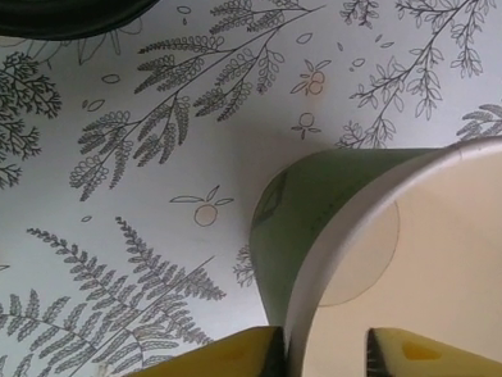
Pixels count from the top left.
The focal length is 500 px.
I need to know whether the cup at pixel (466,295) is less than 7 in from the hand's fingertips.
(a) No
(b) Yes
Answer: (b)
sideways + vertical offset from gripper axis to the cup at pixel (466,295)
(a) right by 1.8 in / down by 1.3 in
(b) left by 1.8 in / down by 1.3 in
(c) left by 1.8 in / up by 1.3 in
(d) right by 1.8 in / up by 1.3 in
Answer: (a)
